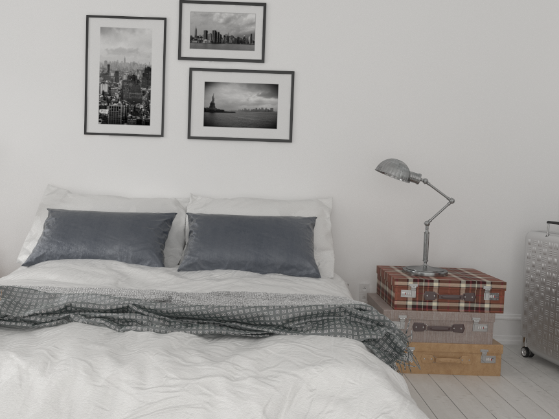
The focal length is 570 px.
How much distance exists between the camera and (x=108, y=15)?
3.89 metres

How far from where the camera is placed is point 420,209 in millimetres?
4034

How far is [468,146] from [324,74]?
3.66 ft

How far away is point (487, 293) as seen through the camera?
3.35 m

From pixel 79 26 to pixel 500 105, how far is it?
2944mm

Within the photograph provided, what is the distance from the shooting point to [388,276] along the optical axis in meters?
3.49

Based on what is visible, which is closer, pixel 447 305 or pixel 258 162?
pixel 447 305

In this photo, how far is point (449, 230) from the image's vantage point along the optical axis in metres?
4.05

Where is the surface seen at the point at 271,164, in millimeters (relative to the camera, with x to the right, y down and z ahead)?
(-55, -310, 3980)

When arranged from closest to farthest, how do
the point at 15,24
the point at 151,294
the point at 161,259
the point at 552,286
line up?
the point at 151,294, the point at 161,259, the point at 552,286, the point at 15,24

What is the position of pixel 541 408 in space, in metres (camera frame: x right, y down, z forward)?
(1.31, 0.99, 2.91)

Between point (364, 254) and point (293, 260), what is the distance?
0.88m

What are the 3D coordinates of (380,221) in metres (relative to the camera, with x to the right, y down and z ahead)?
(0.70, 0.08, 4.03)

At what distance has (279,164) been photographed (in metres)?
3.98

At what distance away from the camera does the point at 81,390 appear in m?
1.69

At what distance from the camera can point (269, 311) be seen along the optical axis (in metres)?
2.11

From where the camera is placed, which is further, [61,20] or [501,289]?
[61,20]

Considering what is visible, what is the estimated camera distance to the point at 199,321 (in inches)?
85.8

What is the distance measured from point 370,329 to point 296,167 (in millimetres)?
2006

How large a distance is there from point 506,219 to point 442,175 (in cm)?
55

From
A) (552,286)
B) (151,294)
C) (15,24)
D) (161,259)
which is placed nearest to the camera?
(151,294)

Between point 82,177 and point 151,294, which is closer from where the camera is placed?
point 151,294

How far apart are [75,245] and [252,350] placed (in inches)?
69.6
